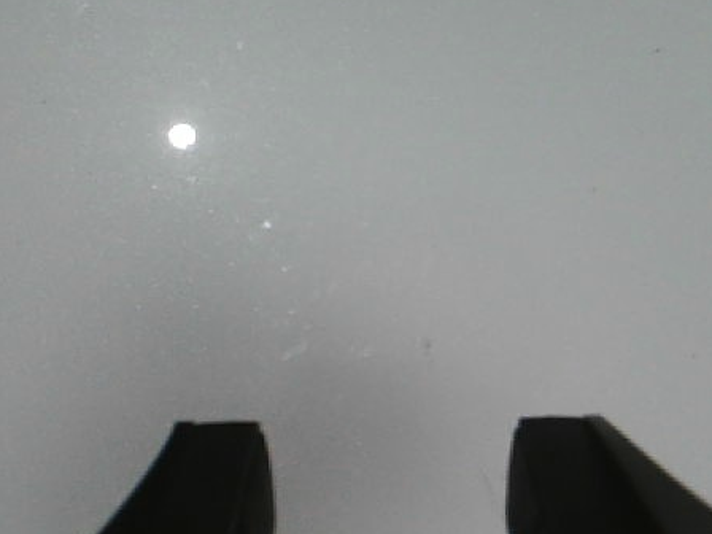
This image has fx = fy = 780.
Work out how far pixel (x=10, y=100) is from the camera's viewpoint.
About 35 centimeters.
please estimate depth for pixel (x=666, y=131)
About 36 centimeters.
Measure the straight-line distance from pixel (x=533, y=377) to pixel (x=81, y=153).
About 22 centimeters.
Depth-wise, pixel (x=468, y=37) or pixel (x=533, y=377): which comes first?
Pixel (x=533, y=377).
